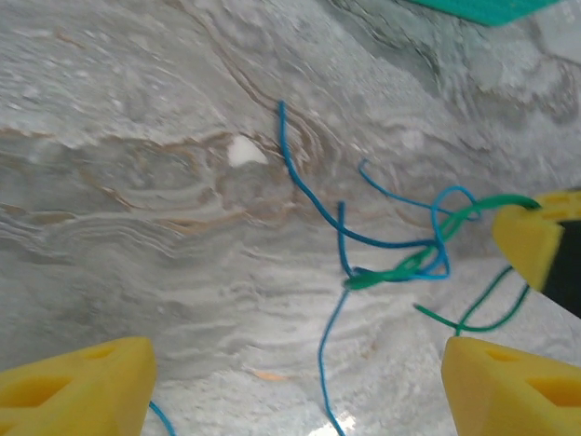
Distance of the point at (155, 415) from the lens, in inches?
Around 5.7 inches.

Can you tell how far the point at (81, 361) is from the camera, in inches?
It's about 3.0 inches away.

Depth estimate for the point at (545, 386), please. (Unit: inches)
I'd estimate 2.7 inches.

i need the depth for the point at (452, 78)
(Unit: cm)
30.7 centimetres or so.

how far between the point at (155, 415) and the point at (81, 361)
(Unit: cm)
Around 8.4 centimetres, point to point.

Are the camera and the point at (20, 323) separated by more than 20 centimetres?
Nope.

